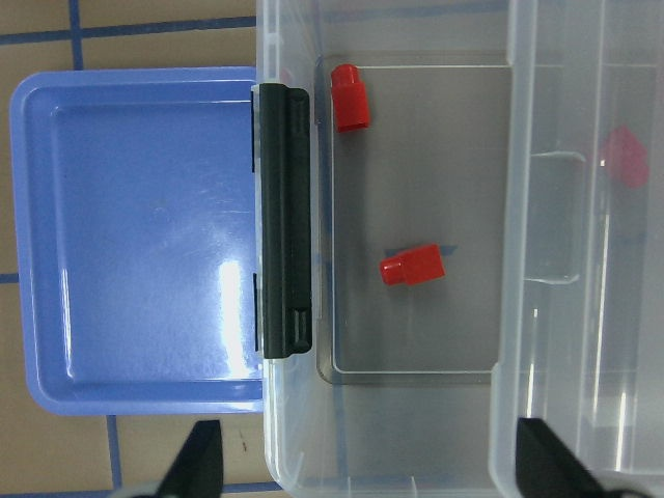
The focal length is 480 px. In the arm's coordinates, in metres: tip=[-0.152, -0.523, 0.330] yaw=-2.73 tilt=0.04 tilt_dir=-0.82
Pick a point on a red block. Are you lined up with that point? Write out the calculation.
Red block: at (418, 265)
Spot straight below the gripper: (351, 286)
Error right in the picture ≈ 0.062 m
Error up in the picture ≈ 0.024 m
Picture right, in the arm's axes = (cos(yaw), sin(yaw)) = (cos(-2.73), sin(-2.73)) = (-0.916, -0.400)
Picture up, in the arm's axes = (-sin(yaw), cos(yaw)) = (0.400, -0.916)
Move = error right × picture right + error up × picture up = 0.062 × (-0.916, -0.400) + 0.024 × (0.400, -0.916) = (-0.047, -0.047) m
Target = tip + move = (-0.152, -0.523) + (-0.047, -0.047) = (-0.199, -0.570) m
Distance to move = √((-0.047)² + (-0.047)²) = 0.066 m
Lined up (within 0.02 m)? 0.066 ≥ 0.02, so no
